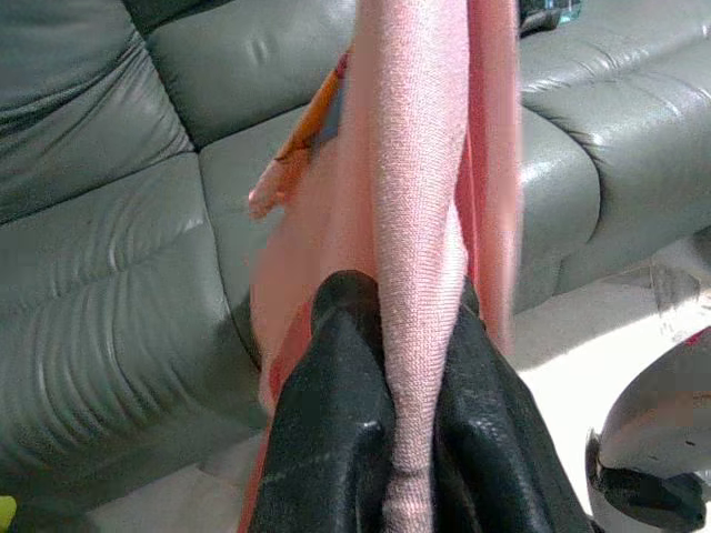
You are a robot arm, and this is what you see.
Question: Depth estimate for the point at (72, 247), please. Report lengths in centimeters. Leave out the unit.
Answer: 69.2

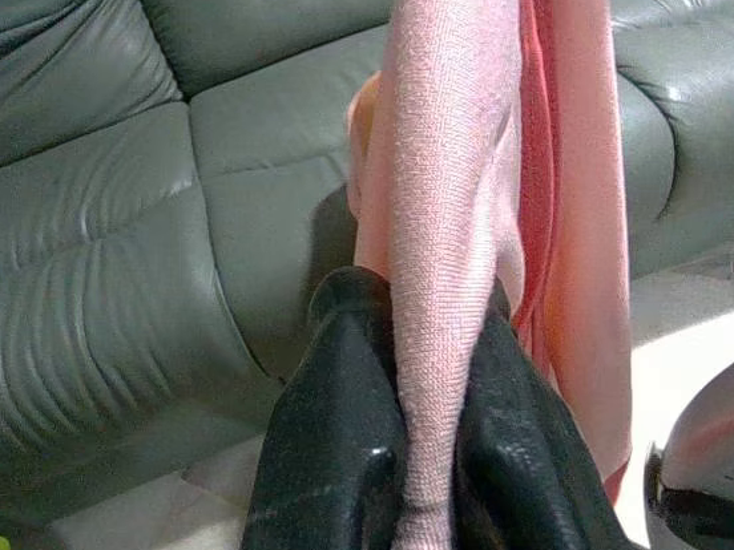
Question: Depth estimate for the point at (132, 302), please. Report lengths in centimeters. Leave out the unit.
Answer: 54.5

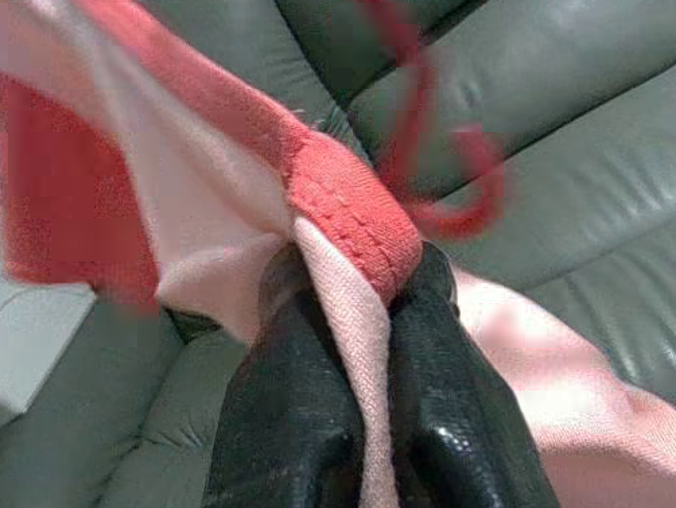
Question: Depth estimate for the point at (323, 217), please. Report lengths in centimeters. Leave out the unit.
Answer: 7.0

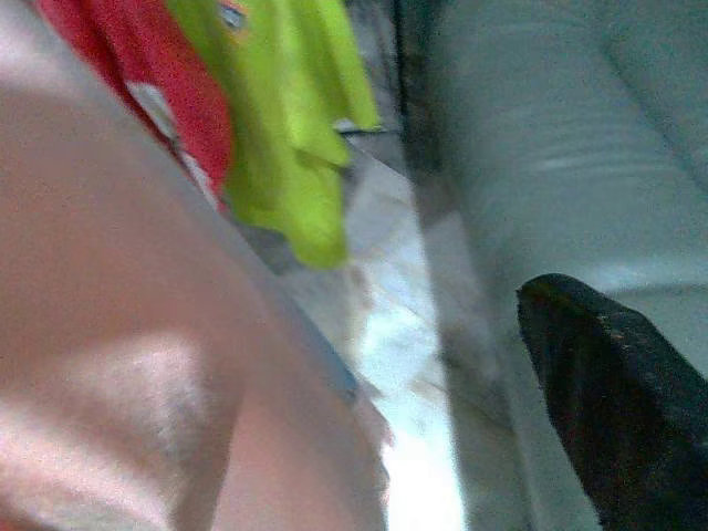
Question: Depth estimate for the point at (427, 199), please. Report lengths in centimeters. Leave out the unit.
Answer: 94.9

